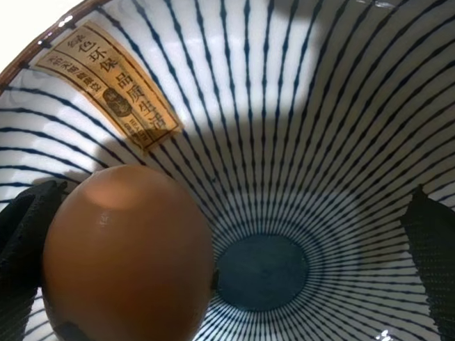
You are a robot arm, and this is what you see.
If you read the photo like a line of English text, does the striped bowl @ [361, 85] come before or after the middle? After
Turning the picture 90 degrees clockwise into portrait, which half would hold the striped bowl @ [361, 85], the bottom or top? Bottom
